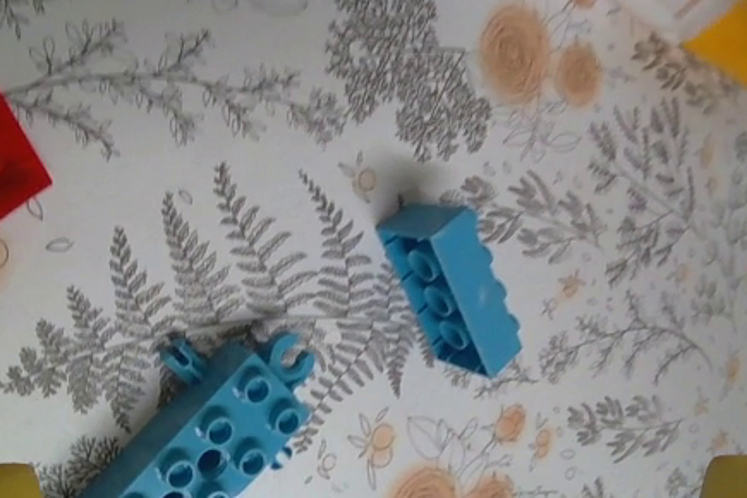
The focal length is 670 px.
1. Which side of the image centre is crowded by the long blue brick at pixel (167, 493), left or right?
left
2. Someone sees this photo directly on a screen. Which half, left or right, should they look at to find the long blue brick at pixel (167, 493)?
left
